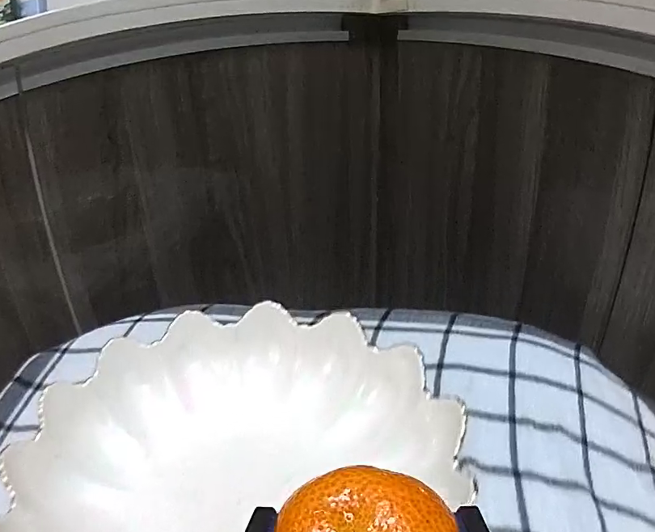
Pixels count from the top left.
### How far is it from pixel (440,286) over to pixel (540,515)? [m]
0.416 m

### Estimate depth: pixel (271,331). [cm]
37.5 cm

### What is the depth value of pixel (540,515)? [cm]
26.5 cm

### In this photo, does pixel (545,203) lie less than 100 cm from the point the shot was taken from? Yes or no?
Yes

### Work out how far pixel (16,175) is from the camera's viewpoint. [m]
0.445 m

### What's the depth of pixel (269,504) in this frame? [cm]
28.7 cm

